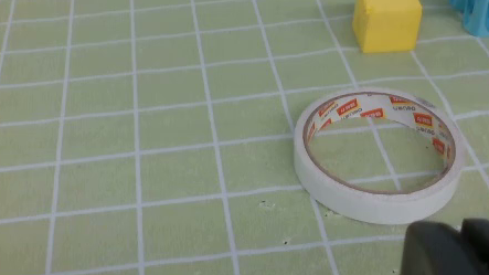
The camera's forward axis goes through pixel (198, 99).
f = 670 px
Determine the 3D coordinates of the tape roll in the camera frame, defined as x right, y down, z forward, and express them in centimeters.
9.0, 5.7, 37.1

